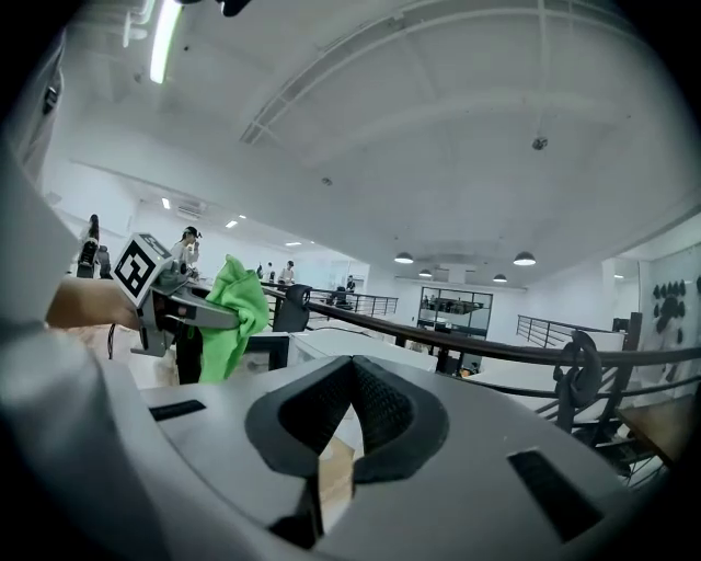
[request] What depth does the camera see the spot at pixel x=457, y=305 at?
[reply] Around 25ft
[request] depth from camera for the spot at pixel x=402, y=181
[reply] Around 11ft
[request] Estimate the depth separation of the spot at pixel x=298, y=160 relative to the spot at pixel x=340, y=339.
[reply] Around 8ft
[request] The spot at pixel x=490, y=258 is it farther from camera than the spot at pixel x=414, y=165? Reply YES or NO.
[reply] YES
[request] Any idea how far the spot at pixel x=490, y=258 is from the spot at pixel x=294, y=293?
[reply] Around 25ft
